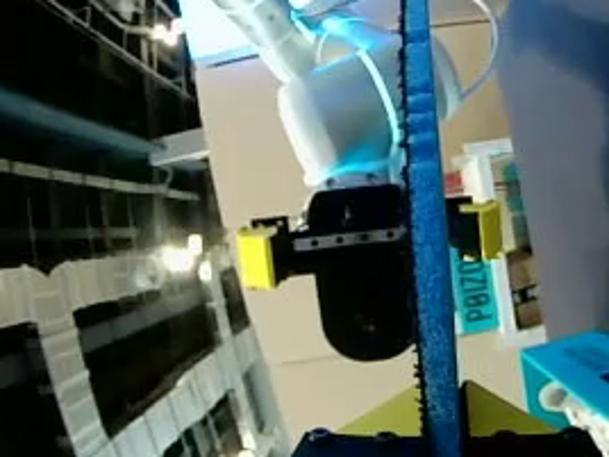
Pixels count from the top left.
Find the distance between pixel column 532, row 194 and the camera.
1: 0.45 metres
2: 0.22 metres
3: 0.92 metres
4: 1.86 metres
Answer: 3
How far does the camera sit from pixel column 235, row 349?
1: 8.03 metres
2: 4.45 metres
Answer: 1
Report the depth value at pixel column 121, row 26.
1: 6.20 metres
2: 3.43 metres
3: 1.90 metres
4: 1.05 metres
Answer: 1
